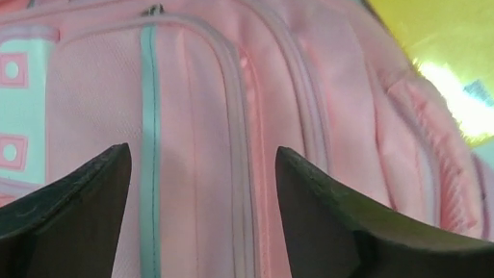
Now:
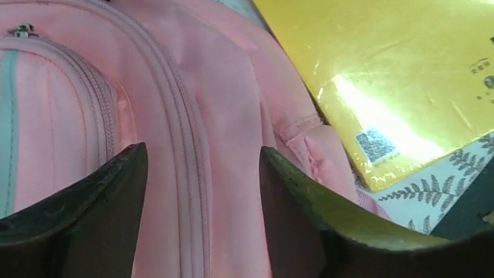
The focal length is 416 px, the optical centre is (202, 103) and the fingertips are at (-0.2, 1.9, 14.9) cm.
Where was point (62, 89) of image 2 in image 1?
[197, 51]
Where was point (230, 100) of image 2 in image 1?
[336, 54]
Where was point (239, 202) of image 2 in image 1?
[355, 142]
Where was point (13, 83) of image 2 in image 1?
[153, 53]
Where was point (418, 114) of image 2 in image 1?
out of view
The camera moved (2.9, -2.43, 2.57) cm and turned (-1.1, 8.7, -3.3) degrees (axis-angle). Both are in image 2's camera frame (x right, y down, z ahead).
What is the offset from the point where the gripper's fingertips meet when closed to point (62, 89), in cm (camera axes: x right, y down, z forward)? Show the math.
Same point in image 1: (197, 51)
Lens distortion: small
With the camera's turn undone = (197, 51) rotated by (1.1, -8.7, 3.3) degrees = (136, 40)
Shift in x = 136 - 62 = 74 px
Pixels from centre = 136 - 202 = -66 px
Depth = (focal length · move right - pixels from centre · move ahead) / shift = (416 · 2.9 - (-66) · 2.57) / 74 = (1206.4 - (-169.62)) / 74 = 1376.02 / 74 = 18.6 cm
Right of the camera = (x - centre x) · depth / focal length = (62 - 202) · 18.6 / 416 = -6.3 cm
Down from the camera = (y - centre y) · depth / focal length = (89 - 103) · 18.6 / 416 = -0.6 cm
Offset = (right, down, depth) - fingertips = (-6.3, -0.6, 18.6) - (-0.2, 1.9, 14.9) = (-6.1, -2.5, 3.7) cm
Would the fingertips close on that exact spot? no
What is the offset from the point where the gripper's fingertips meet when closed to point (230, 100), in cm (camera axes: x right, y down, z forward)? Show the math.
Same point in image 1: (336, 54)
Lens distortion: small
With the camera's turn undone = (336, 54) rotated by (1.1, -8.7, 3.3) degrees = (272, 54)
Shift in y = 54 - 100 = -46 px
Pixels from centre = 54 - 103 = -49 px
Depth = (focal length · move down - pixels from centre · move ahead) / shift = (416 · (-2.43) - (-49) · 2.57) / (-46) = (-1010.88 - (-125.93)) / (-46) = -884.95 / (-46) = 19.2 cm
Right of the camera = (x - centre x) · depth / focal length = (230 - 202) · 19.2 / 416 = 1.3 cm
Down from the camera = (y - centre y) · depth / focal length = (100 - 103) · 19.2 / 416 = -0.1 cm
Offset = (right, down, depth) - fingertips = (1.3, -0.1, 19.2) - (-0.2, 1.9, 14.9) = (1.5, -2.0, 4.3) cm
Would the fingertips close on that exact spot? no
